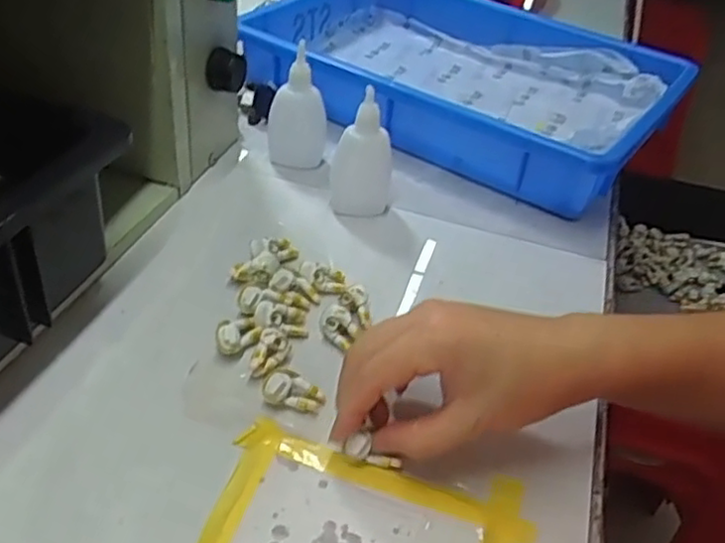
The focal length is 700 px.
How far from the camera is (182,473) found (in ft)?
1.12

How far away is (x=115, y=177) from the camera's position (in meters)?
0.50

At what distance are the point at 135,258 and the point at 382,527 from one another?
0.24 meters

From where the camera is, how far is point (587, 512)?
13.94 inches

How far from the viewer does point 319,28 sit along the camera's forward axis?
729mm

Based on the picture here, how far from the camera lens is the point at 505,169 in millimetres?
533

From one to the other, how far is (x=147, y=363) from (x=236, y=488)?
99mm

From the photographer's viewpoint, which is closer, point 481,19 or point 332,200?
point 332,200

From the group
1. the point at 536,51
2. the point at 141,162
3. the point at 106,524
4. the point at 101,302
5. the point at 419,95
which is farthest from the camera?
the point at 536,51

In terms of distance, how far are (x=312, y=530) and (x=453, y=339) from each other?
110 mm

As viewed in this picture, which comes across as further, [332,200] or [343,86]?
[343,86]

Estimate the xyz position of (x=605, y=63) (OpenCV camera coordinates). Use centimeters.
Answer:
(23.1, -19.8, 67.2)

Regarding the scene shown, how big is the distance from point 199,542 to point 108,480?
55mm

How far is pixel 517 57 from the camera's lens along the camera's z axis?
0.72 meters

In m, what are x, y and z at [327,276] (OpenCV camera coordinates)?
(-0.023, 0.003, 0.447)

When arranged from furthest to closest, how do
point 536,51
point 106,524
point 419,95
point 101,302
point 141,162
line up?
point 536,51 → point 419,95 → point 141,162 → point 101,302 → point 106,524

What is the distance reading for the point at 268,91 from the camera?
2.041 ft

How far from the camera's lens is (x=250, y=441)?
0.36 metres

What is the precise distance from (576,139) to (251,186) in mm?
269

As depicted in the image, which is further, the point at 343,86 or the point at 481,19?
the point at 481,19

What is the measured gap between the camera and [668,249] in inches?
35.57

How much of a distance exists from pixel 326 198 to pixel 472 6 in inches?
12.59

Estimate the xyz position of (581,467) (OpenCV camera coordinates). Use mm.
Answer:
(116, 104, 374)
